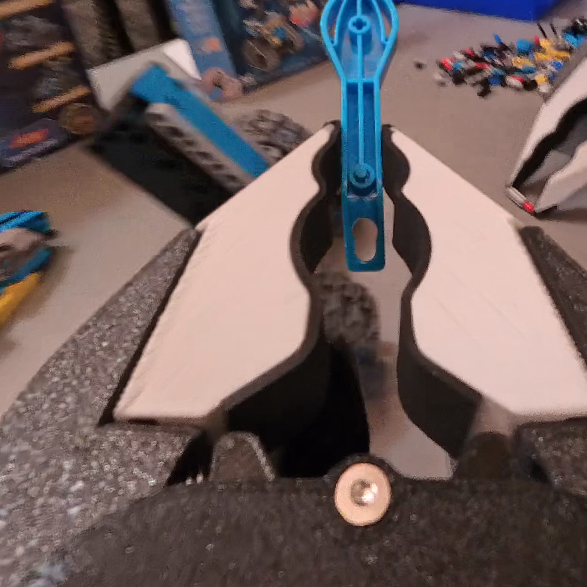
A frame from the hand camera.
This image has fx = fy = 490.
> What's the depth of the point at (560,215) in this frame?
about 296 millimeters
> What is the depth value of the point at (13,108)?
about 429 millimeters
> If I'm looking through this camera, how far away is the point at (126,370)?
about 77 millimeters
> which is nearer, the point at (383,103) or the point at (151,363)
the point at (151,363)
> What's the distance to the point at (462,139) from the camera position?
about 371 millimeters
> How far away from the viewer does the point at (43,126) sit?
about 454 millimeters
